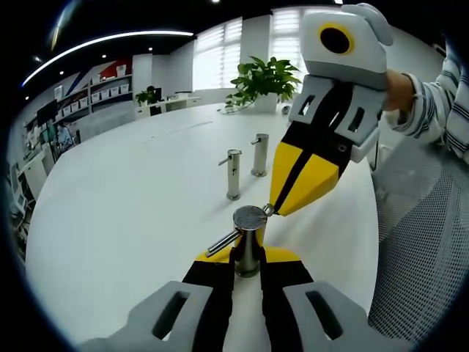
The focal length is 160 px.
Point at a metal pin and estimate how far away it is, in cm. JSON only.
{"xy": [261, 141], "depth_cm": 21.6}
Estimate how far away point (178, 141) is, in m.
0.379
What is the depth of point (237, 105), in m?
0.743
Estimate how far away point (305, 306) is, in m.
0.044
